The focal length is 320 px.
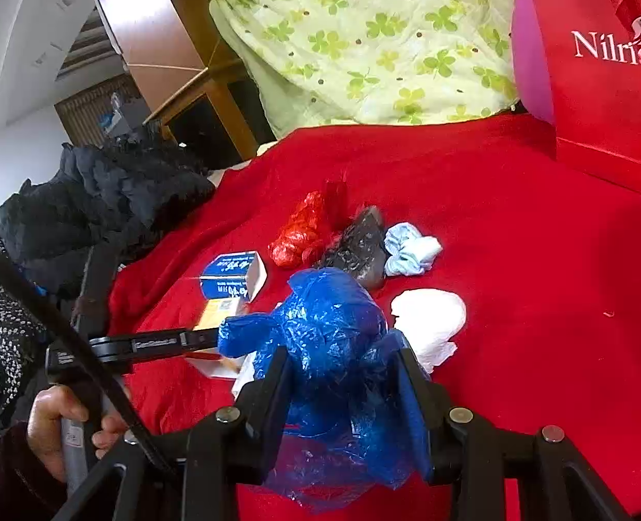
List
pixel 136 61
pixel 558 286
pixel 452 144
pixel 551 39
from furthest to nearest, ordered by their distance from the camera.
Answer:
pixel 136 61 → pixel 452 144 → pixel 551 39 → pixel 558 286

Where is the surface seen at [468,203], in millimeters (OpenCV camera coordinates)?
(187, -74, 369)

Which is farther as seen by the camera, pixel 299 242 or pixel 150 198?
pixel 150 198

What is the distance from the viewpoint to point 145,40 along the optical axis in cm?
88.8

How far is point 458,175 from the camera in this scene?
434 millimetres

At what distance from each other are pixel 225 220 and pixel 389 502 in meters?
0.667

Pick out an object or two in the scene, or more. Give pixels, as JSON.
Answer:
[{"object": "red paper shopping bag", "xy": [634, 62]}]

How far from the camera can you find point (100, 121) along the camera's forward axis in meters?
3.342

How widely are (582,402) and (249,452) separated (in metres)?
0.209

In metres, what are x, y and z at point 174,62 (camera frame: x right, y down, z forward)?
(-0.560, -0.746, 0.928)

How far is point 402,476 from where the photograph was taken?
9.7cm

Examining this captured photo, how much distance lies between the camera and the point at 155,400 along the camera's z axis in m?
0.361

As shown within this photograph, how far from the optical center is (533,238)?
10.70 inches

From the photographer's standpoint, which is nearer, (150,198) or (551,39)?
(551,39)

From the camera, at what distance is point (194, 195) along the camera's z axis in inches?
31.84

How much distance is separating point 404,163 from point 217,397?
1.611 feet

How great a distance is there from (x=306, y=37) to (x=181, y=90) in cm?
48.9

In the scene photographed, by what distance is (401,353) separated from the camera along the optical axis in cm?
10.3
